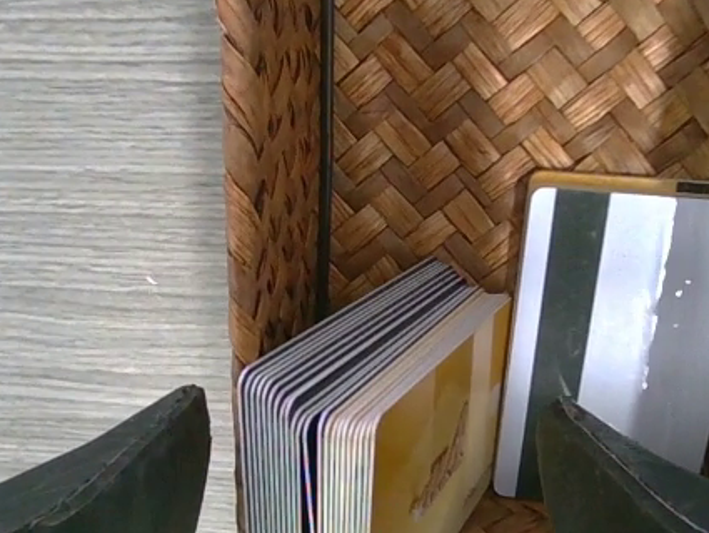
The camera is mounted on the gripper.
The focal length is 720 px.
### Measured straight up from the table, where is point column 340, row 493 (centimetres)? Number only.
8.5

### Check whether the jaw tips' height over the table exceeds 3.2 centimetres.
Yep.

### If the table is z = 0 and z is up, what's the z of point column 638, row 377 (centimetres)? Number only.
1.5

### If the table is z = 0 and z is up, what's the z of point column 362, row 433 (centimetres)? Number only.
8.4

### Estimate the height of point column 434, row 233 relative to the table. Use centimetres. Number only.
0.0

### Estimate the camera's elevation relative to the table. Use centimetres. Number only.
18.5

